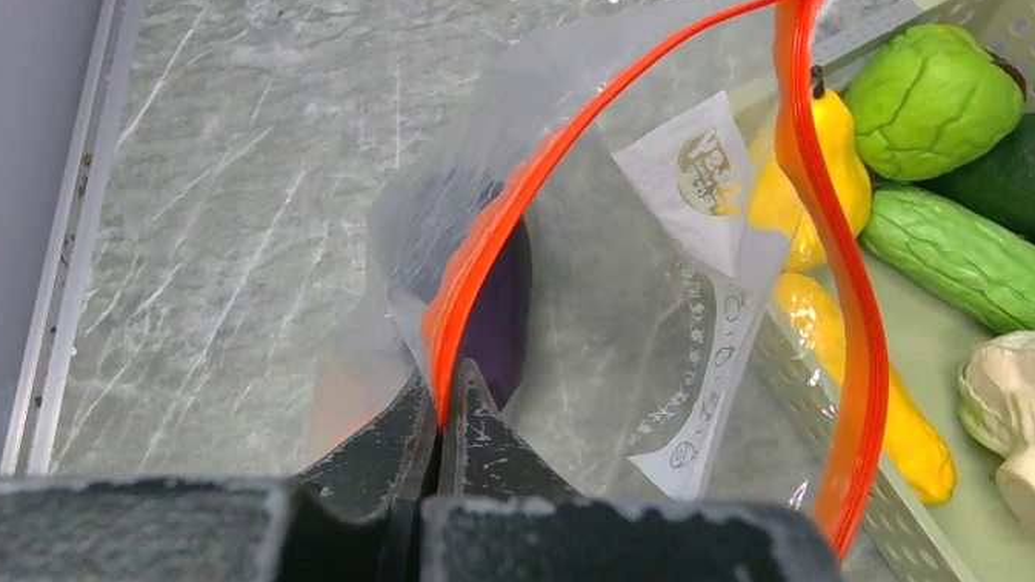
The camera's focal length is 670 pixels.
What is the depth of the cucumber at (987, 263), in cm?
30.6
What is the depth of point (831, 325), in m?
0.287
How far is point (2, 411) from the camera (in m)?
0.409
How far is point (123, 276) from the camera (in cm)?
40.1
